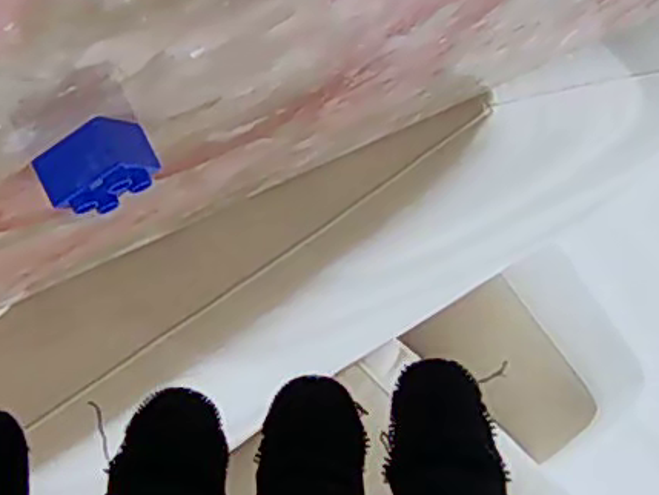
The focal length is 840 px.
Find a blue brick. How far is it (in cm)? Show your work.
Location: (105, 163)
Edge pixels: (49, 198), (145, 137)
Apparent size = √((145 − 49)² + (198 − 137)²) = 114 px
Physical size ≈ 4.1 cm
Depth = focal length × physical size / apparent size = 840 × 4.1 / 114 = 30.2 cm
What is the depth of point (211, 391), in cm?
49.3
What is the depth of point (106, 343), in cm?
48.7
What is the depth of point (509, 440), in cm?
54.5
